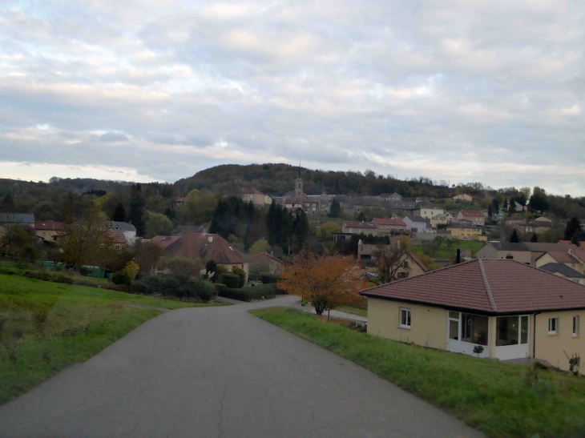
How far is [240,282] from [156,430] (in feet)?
161

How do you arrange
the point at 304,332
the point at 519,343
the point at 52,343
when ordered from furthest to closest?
the point at 519,343
the point at 304,332
the point at 52,343

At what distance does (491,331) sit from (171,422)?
53.7ft

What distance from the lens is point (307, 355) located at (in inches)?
458

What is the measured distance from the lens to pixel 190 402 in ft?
23.5

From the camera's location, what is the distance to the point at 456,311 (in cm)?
2117

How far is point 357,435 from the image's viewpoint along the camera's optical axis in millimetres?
5785

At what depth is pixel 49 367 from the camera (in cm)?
905

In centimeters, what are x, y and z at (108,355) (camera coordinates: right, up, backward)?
(-396, -295, -1126)

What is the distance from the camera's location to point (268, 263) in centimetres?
6775

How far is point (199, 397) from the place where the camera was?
7473mm

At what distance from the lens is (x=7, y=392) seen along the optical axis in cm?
722

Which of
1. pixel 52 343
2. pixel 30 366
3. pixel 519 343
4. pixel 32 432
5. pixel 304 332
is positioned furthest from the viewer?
pixel 519 343

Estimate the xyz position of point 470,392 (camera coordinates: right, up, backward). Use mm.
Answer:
(2443, -2382, -7164)

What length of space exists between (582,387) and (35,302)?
1812 centimetres

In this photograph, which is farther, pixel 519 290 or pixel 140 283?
pixel 140 283

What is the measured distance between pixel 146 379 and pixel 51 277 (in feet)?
93.0

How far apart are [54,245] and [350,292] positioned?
26.0m

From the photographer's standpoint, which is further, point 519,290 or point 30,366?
point 519,290

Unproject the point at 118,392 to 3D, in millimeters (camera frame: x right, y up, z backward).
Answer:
(-2575, -2569, -7727)

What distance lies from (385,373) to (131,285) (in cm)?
3463

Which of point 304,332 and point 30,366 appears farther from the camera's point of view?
point 304,332

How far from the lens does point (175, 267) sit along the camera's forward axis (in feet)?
151
